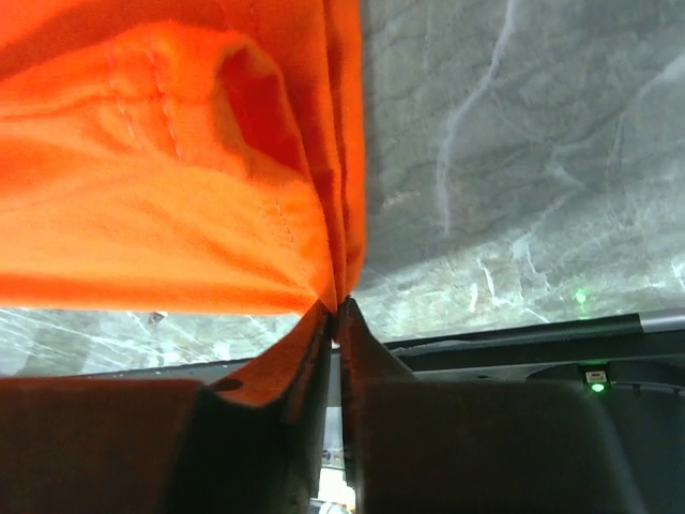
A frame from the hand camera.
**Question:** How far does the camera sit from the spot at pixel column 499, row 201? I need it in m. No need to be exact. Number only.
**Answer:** 0.11

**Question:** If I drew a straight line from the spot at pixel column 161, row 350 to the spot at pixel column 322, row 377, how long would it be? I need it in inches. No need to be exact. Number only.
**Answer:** 8

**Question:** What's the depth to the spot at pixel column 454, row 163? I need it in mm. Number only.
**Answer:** 95

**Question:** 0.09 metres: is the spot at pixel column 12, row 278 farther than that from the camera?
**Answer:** yes

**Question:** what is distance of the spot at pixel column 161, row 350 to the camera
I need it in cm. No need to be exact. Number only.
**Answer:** 27

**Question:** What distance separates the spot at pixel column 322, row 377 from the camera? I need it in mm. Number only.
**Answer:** 90

